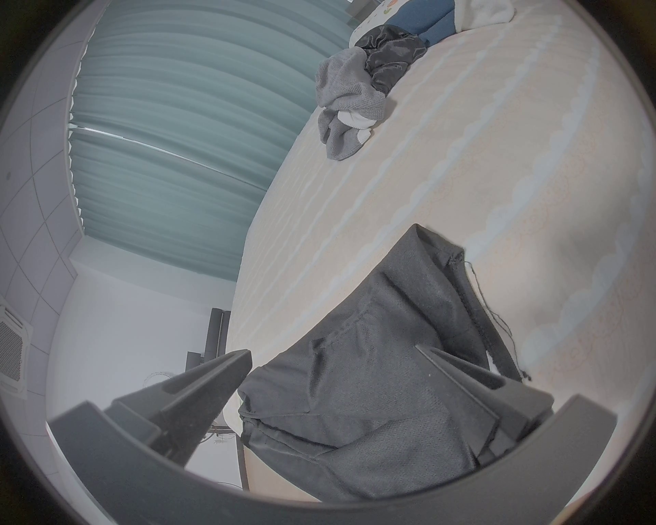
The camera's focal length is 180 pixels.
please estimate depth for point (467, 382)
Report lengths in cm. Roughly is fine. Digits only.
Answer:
5
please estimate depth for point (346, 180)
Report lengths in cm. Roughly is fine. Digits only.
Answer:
28
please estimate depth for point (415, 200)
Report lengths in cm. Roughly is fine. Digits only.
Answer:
16
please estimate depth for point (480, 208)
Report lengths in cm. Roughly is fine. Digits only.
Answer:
10
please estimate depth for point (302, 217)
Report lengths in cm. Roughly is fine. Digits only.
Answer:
40
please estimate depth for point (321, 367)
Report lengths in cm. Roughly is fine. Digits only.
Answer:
18
